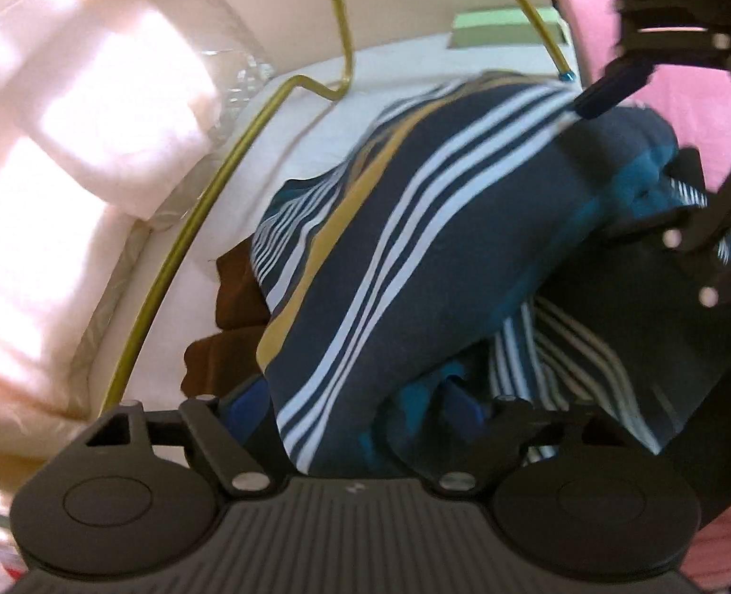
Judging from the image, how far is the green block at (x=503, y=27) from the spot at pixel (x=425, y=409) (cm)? 61.7 cm
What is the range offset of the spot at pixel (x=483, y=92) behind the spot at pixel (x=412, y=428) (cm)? 2.9 cm
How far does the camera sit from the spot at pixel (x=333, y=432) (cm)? 18.3 cm
